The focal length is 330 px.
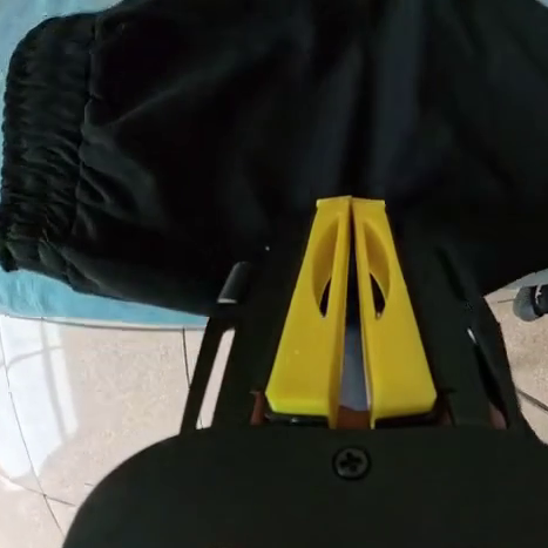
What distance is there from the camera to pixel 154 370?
3.453 feet

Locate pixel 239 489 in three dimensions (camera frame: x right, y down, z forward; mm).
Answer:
(-8, 38, 53)

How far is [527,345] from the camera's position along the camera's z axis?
0.940m

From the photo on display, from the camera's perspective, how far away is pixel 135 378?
3.463ft

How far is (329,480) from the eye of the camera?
51 millimetres

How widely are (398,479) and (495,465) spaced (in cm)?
1.8

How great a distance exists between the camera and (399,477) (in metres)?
0.049

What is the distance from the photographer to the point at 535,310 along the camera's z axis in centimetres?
84.4

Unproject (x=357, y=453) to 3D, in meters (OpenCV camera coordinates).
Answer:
(0.013, 0.033, 0.054)

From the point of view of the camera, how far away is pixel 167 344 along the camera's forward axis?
1.049m

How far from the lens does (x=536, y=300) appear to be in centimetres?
83.1

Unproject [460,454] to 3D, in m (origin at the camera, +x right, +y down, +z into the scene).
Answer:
(0.030, 0.034, 0.048)

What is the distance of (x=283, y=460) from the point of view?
55 mm
